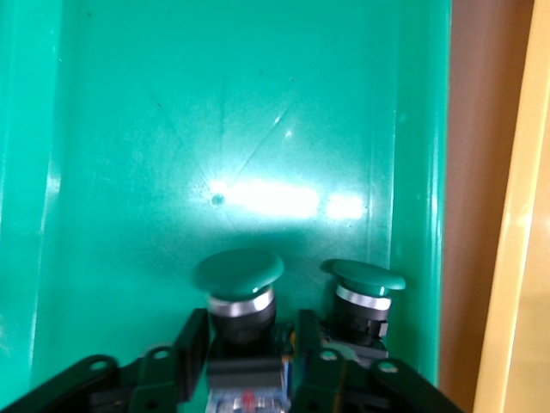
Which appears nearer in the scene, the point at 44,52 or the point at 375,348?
the point at 375,348

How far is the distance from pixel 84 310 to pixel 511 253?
0.793ft

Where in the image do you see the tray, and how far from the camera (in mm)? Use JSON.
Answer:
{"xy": [130, 128], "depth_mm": 203}

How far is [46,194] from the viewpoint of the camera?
0.661ft

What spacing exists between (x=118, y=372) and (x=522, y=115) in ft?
0.708

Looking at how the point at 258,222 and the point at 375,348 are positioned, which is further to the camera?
the point at 258,222

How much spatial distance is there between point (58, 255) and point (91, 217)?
0.031 metres

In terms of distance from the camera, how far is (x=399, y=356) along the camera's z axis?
188 millimetres

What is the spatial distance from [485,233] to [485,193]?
0.024 meters

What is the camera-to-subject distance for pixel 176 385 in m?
0.102

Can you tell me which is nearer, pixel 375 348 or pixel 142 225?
pixel 375 348

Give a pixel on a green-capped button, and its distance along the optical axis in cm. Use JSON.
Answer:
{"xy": [239, 274], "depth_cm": 13.8}

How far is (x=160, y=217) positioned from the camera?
0.659 ft

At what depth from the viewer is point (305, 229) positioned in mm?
199

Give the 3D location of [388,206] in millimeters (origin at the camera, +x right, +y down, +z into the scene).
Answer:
(66, -1, 199)

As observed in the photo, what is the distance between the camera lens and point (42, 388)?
0.324 feet

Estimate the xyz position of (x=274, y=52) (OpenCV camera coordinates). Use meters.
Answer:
(-0.002, -0.096, 0.203)

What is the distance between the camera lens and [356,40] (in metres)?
0.203

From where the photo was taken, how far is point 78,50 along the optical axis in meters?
0.204
